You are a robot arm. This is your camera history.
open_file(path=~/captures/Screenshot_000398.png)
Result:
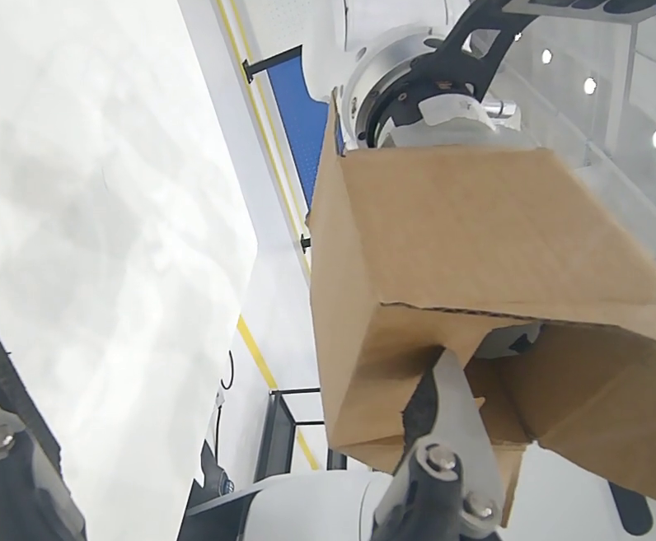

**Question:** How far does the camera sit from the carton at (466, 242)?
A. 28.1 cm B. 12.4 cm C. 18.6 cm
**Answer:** B. 12.4 cm

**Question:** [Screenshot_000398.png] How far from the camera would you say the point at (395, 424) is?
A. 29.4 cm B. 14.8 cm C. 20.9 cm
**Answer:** B. 14.8 cm

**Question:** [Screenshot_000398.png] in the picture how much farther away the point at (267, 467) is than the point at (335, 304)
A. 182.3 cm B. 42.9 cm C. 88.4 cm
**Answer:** A. 182.3 cm

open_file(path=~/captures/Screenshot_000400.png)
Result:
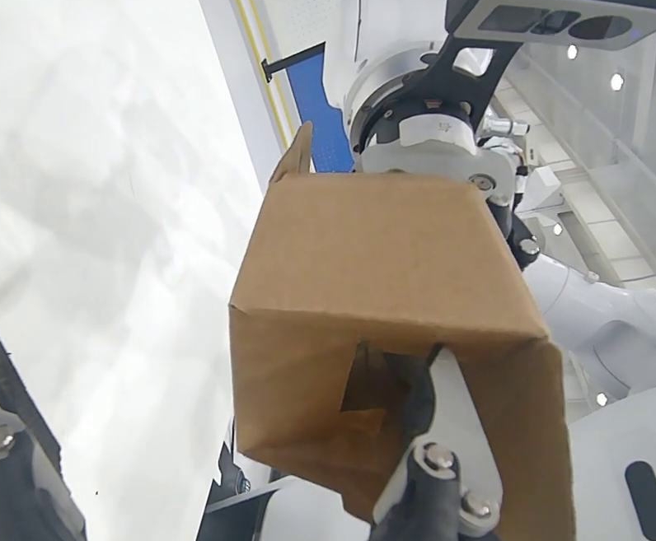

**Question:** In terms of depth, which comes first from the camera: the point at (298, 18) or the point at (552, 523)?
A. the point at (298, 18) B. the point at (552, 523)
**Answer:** B. the point at (552, 523)

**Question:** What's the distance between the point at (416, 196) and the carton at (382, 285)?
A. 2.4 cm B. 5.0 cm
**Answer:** B. 5.0 cm

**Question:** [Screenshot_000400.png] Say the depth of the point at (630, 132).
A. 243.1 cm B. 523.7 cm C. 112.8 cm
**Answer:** B. 523.7 cm

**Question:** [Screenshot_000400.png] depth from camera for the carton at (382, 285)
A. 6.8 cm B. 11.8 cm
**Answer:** B. 11.8 cm

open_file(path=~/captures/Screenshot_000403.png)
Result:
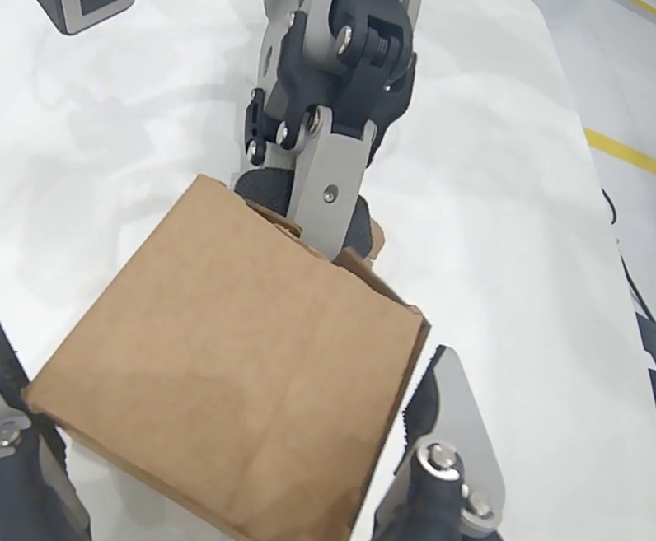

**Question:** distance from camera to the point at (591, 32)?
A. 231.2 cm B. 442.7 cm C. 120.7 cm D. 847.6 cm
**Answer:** A. 231.2 cm

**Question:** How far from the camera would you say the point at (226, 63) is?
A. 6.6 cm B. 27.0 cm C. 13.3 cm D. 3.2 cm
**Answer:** B. 27.0 cm

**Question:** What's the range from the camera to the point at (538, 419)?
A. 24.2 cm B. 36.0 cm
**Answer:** A. 24.2 cm

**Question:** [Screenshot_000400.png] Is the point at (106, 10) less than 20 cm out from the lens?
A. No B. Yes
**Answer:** A. No

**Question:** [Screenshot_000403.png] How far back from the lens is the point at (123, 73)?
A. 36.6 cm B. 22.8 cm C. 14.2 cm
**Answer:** B. 22.8 cm

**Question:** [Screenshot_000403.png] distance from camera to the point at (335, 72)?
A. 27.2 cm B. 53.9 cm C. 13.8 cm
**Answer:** C. 13.8 cm

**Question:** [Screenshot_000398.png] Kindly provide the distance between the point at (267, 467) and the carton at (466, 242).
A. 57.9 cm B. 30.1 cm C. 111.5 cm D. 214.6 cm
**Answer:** D. 214.6 cm

